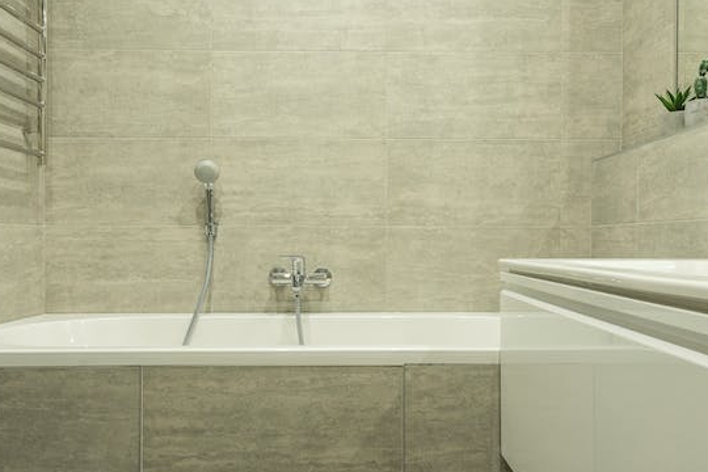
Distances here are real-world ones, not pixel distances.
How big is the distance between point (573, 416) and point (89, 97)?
2066mm

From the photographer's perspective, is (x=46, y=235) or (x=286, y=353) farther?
(x=46, y=235)

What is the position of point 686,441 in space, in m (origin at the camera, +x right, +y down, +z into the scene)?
(0.35, 0.22, 0.69)

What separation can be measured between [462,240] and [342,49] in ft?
2.76

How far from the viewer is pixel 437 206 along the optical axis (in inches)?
97.4

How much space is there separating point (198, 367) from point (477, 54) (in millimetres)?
1576

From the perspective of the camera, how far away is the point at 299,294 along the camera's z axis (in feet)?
7.75

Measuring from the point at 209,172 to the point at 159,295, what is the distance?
52 cm

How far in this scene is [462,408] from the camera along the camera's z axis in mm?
1593

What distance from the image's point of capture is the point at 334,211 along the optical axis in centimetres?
246

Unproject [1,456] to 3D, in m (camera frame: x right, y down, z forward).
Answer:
(-0.82, 0.51, 1.55)

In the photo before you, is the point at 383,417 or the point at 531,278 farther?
the point at 383,417

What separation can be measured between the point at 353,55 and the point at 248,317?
104 cm

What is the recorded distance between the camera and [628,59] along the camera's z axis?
2.44 m

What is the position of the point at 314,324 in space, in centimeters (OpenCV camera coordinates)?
(-14, 32, 239)

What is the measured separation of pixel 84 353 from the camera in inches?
60.8

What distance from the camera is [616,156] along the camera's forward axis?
2298mm

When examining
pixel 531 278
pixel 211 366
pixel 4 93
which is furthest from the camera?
pixel 4 93

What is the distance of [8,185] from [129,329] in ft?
2.08

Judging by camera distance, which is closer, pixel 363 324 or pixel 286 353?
pixel 286 353

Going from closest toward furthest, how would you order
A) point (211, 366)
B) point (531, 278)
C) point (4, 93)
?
point (531, 278), point (211, 366), point (4, 93)

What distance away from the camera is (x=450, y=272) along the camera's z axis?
248 cm

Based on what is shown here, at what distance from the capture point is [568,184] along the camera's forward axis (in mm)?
2495
